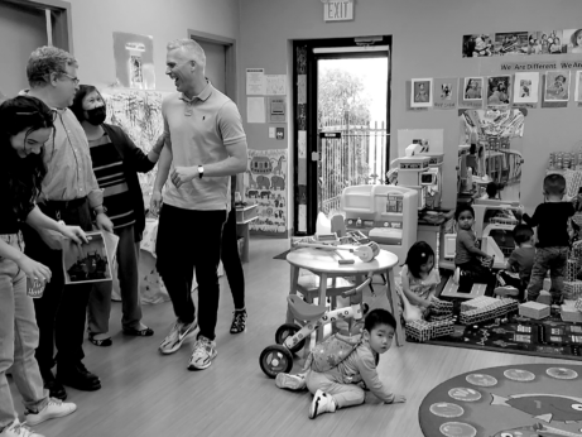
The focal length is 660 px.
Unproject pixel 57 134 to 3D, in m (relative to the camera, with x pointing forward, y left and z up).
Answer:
(2.70, 0.94, 0.34)

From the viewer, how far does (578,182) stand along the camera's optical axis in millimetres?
5023

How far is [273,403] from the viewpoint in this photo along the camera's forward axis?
291 cm

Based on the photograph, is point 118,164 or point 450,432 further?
point 118,164

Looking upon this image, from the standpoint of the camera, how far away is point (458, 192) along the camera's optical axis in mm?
5657

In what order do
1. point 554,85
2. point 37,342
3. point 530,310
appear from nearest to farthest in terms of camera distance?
point 37,342 → point 530,310 → point 554,85

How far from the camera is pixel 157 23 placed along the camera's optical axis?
5.05 m

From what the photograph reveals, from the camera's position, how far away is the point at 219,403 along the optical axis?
9.57 feet

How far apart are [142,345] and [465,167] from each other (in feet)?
10.6

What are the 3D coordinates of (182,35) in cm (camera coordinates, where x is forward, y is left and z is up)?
(542, 88, 148)

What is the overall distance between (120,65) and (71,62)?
2.00 m

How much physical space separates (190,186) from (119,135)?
1.90 feet

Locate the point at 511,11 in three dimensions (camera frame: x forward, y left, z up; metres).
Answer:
(5.41, -1.82, 1.70)

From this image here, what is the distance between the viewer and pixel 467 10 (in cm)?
555

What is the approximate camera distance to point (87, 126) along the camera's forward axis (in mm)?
3330

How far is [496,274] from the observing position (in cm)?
507

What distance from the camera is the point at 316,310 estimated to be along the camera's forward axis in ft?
10.4

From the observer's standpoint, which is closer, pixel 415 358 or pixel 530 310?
pixel 415 358

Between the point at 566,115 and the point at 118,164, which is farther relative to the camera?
the point at 566,115

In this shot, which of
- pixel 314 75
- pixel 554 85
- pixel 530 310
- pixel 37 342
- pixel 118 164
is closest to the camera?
pixel 37 342

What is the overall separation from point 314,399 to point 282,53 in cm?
421

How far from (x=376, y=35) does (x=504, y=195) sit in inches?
71.6

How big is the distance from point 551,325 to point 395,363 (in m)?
1.18
